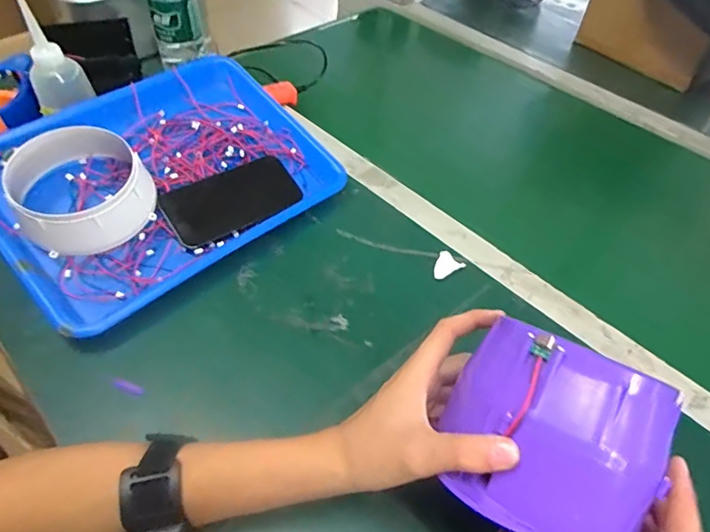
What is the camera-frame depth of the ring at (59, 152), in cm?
47.3
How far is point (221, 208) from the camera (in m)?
0.51
